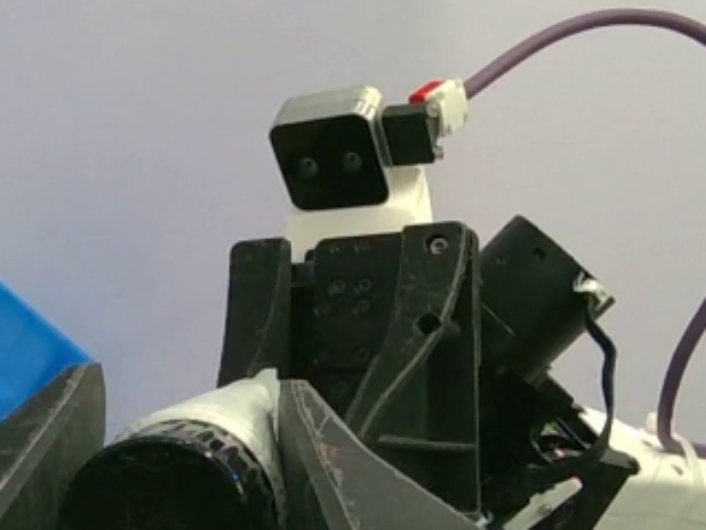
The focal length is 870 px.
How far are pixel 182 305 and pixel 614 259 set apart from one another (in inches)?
16.04

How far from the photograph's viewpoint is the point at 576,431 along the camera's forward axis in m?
0.433

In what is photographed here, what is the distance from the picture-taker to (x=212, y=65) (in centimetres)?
83.7

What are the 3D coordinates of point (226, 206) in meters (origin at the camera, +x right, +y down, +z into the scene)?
(-0.126, -0.057, 0.850)

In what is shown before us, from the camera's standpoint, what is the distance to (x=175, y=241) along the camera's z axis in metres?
0.859

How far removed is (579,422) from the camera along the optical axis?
439 mm

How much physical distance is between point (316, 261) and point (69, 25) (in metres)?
0.634

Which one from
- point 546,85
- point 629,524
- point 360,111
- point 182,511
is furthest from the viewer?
point 546,85

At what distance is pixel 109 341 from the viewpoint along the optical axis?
87.7 centimetres

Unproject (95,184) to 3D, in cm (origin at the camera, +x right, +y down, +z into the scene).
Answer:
(-26.2, -8.3, 86.3)

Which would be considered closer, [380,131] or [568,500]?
[380,131]

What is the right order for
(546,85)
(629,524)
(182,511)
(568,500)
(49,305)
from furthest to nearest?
1. (49,305)
2. (546,85)
3. (629,524)
4. (568,500)
5. (182,511)

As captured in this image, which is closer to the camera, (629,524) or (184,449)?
(184,449)

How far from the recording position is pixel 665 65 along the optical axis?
0.793 m

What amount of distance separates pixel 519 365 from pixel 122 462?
29.2cm

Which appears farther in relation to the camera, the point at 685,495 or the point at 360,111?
the point at 685,495

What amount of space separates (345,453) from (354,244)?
0.738 ft

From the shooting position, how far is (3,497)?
0.276 feet

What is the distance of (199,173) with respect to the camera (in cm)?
84.9

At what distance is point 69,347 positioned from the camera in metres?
0.772

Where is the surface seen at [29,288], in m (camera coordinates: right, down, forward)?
(-0.342, 0.024, 0.883)

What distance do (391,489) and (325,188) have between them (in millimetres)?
257

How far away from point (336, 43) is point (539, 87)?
0.186 metres
